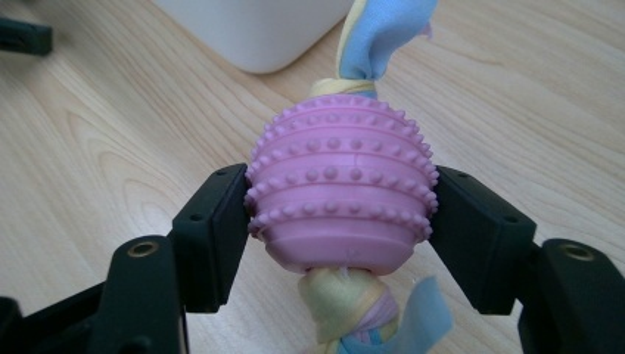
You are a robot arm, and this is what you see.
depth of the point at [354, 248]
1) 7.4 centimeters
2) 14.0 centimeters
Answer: 1
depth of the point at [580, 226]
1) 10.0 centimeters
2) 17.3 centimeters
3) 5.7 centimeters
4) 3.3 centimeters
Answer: 2
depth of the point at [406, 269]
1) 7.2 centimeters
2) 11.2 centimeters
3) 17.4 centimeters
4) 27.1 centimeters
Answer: 3
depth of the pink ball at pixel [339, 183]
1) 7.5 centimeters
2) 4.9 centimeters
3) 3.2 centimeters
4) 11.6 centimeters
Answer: 1
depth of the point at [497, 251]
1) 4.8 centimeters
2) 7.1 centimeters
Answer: 2
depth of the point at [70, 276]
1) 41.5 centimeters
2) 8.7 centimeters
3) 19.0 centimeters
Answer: 3
